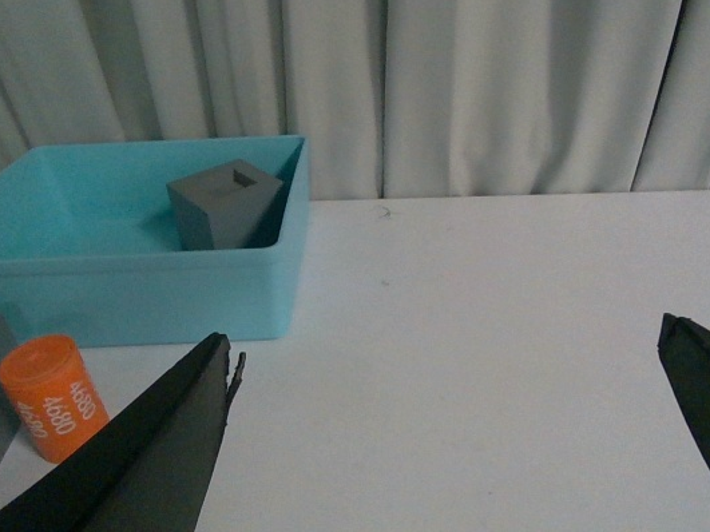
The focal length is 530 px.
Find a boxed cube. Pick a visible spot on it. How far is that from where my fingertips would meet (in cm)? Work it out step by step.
Where the fingertips would meet: pixel (422, 337), depth: about 10.0 cm
Boxed cube: pixel (221, 203), depth: about 53.1 cm
Ahead = object depth - fingertip depth = 53.1 - 10.0 = 43.1 cm
Right of the fingertips: about -16.7 cm
Down from the fingertips: about -3.6 cm
Straight-line distance = sqrt(ahead^2 + right^2 + down^2) = sqrt(43.1^2 + (-16.7)^2 + (-3.6)^2) = 46.4 cm
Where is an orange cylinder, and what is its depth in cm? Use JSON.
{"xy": [42, 374], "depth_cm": 35.1}
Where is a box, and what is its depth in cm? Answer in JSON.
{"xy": [66, 243], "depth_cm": 63.4}
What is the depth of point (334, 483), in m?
0.366
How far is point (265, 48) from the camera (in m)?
0.595
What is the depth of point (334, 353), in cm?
47.6
